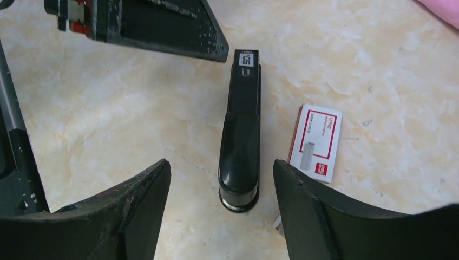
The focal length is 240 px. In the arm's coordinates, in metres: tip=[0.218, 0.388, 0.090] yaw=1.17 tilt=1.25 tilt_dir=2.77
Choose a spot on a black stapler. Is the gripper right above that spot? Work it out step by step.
Black stapler: at (240, 148)
Going straight down, the gripper lands at: (224, 167)
Gap right in the picture ≈ 0.011 m
Gap up in the picture ≈ 0.013 m
Picture right, in the arm's axes = (cos(yaw), sin(yaw)) = (cos(1.17), sin(1.17)) = (0.390, 0.921)
Picture up, in the arm's axes = (-sin(yaw), cos(yaw)) = (-0.921, 0.390)
Move = gap right × picture right + gap up × picture up = 0.011 × (0.390, 0.921) + 0.013 × (-0.921, 0.390) = (-0.008, 0.015) m
Goal = tip + move = (0.218, 0.388) + (-0.008, 0.015) = (0.210, 0.403) m
Distance to move = √((-0.008)² + 0.015²) = 0.017 m
Lined up (within 0.02 m)? 0.017 < 0.02, so yes
